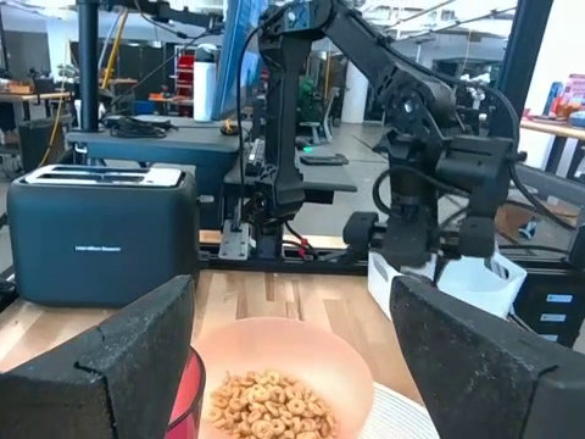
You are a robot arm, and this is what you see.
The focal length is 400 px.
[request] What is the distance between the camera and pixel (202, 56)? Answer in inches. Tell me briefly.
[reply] Around 53.6 inches.
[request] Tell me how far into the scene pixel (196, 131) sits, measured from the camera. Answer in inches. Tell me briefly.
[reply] Roughly 46.6 inches.
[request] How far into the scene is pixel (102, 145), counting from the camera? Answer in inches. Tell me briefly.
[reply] Depth: 38.4 inches.
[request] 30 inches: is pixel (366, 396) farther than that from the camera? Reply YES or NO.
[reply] NO
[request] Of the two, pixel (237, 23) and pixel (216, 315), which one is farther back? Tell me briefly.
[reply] Looks like pixel (237, 23).
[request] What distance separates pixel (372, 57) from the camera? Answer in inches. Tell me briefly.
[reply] Roughly 19.5 inches.
